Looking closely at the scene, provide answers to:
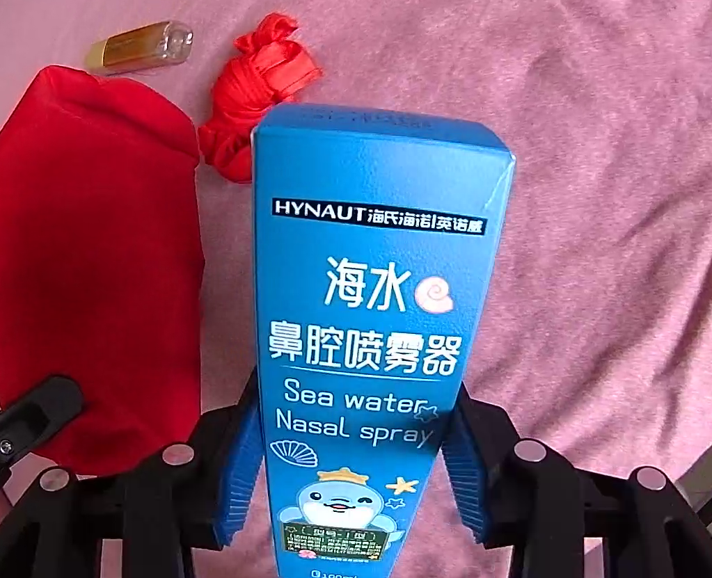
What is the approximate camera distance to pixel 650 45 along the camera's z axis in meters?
0.147

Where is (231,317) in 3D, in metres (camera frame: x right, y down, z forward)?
(-0.078, 0.018, 0.260)

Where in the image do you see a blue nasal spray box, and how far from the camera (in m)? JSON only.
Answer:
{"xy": [372, 286], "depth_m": 0.084}

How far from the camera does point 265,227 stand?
7.9cm

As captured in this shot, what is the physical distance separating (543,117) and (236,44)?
7.48 inches

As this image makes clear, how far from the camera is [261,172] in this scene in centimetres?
7.4

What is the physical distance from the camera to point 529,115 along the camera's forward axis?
180mm

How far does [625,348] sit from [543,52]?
0.478 feet

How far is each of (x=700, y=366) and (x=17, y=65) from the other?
2.507ft

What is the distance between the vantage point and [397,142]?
7.1 centimetres

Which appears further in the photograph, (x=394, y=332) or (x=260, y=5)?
(x=260, y=5)

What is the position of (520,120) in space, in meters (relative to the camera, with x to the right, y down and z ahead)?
(0.079, -0.079, 0.182)

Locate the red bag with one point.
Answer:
(86, 252)

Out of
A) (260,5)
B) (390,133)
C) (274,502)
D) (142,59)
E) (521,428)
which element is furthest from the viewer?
(142,59)

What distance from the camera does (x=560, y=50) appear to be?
0.552 feet

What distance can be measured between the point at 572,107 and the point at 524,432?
15.6cm

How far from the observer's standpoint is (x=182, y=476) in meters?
0.072

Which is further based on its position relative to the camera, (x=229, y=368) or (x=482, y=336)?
(x=229, y=368)

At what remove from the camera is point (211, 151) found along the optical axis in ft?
0.797
